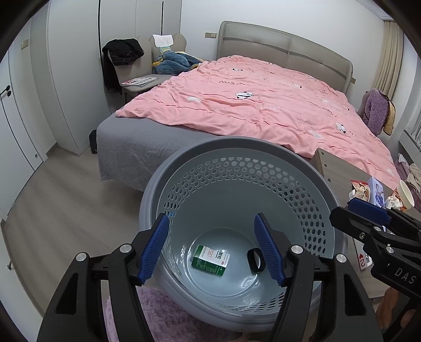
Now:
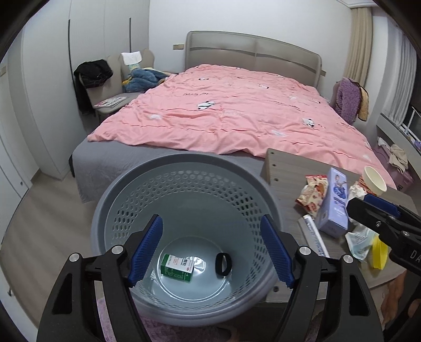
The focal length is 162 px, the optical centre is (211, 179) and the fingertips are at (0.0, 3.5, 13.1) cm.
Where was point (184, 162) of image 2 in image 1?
[235, 148]
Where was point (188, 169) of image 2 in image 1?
[238, 156]
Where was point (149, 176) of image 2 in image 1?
[199, 162]
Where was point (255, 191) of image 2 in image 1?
[311, 184]
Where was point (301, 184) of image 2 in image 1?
[347, 188]
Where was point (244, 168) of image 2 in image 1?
[302, 160]
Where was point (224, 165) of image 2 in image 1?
[279, 154]
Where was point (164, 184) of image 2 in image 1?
[211, 170]
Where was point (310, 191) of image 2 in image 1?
[360, 196]
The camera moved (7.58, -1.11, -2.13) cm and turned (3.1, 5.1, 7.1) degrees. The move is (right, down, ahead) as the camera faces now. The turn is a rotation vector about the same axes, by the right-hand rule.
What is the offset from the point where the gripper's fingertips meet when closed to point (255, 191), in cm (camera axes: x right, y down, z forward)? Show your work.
In image 1: (311, 184)
Lens distortion: too large to triangulate
Depth by eye: about 25.4 cm
Right of the camera: about 7.2 cm
Down from the camera: about 1.9 cm
Offset = (right, down, depth) - fingertips = (7.2, 1.9, 25.4) - (0.0, 3.5, 13.1) = (7.2, -1.6, 12.3) cm
Would closing now pinch that exact spot? no
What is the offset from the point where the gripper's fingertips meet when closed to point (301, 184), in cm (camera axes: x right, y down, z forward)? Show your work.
In image 1: (347, 188)
Lens distortion: too large to triangulate
Depth by eye: about 28.3 cm
Right of the camera: about 17.6 cm
Down from the camera: about 0.9 cm
Offset = (right, down, depth) - fingertips = (17.6, 0.9, 28.3) - (0.0, 3.5, 13.1) = (17.6, -2.6, 15.2) cm
Would closing now pinch that exact spot? no
